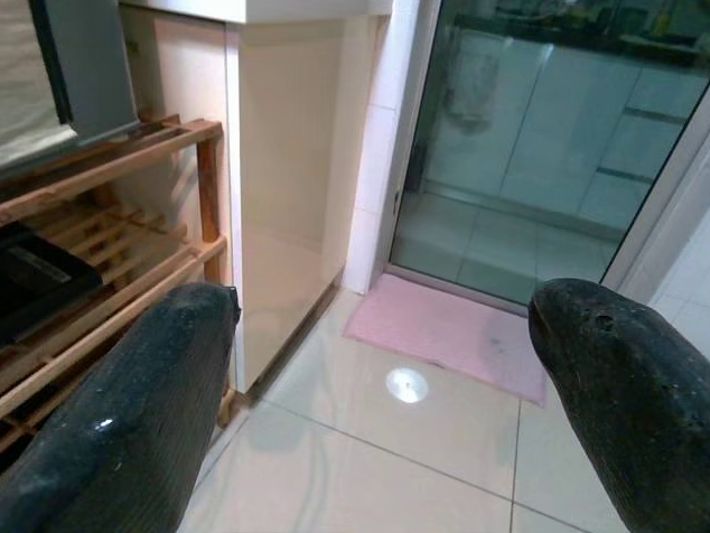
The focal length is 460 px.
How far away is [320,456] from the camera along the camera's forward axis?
34.25 inches

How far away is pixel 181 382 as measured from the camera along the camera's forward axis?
6.9 cm

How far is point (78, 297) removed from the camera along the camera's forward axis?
53.8 cm

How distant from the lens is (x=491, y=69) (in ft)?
3.58

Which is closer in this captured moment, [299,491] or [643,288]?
[299,491]

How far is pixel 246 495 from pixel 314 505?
12.0 cm

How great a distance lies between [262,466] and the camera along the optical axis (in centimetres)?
84.4

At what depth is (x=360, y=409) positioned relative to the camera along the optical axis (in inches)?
37.68

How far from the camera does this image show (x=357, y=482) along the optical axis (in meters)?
0.84

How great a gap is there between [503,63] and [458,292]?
60.9cm

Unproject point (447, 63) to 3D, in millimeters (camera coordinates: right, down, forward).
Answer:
(230, -509, 1121)

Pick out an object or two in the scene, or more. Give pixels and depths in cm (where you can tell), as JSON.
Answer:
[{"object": "glass door", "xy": [524, 132]}, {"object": "wooden rack", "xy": [100, 208], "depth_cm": 74.5}]

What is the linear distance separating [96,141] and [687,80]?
3.628ft

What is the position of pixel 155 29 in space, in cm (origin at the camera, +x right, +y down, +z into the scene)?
(-25.0, -29.6, 55.8)

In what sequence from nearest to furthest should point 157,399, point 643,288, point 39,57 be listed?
point 157,399, point 39,57, point 643,288

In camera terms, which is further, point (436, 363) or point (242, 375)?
point (436, 363)

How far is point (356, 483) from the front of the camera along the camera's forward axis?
84.0 cm
